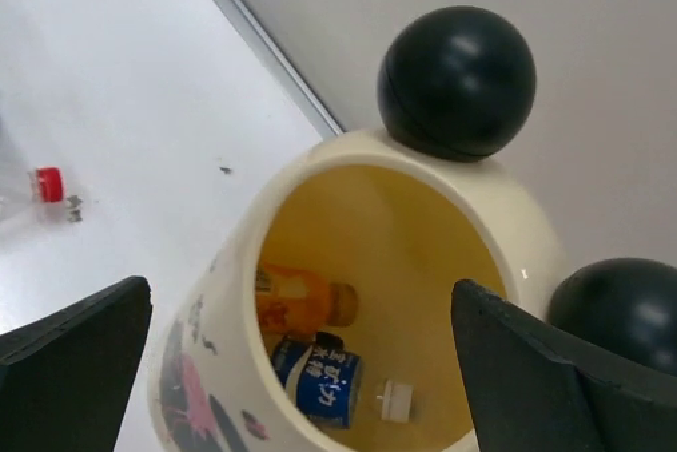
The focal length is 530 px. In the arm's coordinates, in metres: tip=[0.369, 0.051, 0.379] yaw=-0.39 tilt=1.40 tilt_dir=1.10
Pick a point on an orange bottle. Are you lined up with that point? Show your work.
Orange bottle: at (297, 301)
Going straight down, the gripper lands at: (123, 438)
Error right in the image ≈ 0.109 m
Error up in the image ≈ 0.103 m
Image right, in the arm's axes = (cos(yaw), sin(yaw)) = (cos(-0.39), sin(-0.39)) = (0.925, -0.380)
Image up, in the arm's axes = (-sin(yaw), cos(yaw)) = (0.380, 0.925)
Move = error right × image right + error up × image up = 0.109 × (0.925, -0.380) + 0.103 × (0.380, 0.925) = (0.140, 0.054) m
New position = tip + move = (0.369, 0.051) + (0.140, 0.054) = (0.509, 0.105) m
Length of the move = √(0.140² + 0.054²) = 0.150 m
Lined up (within 0.02 m)? 0.150 ≥ 0.02, so no
